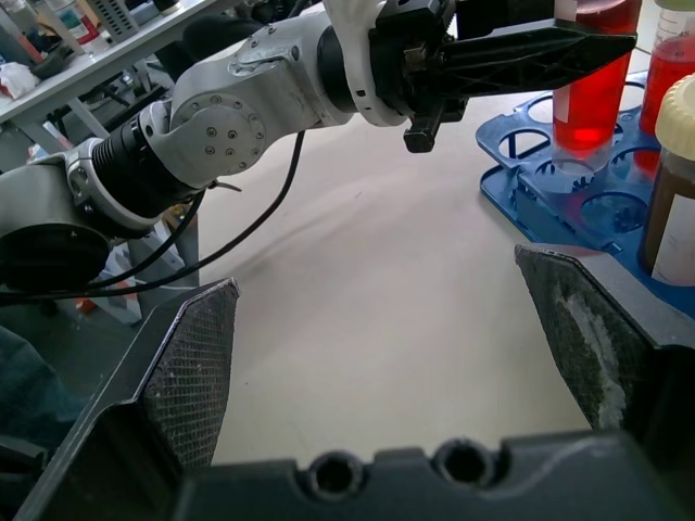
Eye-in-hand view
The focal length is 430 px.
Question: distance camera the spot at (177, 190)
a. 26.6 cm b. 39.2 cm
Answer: a.

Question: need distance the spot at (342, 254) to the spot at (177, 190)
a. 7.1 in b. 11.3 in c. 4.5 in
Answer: c.

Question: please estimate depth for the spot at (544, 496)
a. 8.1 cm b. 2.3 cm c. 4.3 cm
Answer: c.

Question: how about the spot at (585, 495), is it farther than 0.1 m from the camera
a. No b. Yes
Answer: a.

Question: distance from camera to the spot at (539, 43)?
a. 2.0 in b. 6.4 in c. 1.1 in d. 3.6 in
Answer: b.

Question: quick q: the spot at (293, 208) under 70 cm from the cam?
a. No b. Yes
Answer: b.

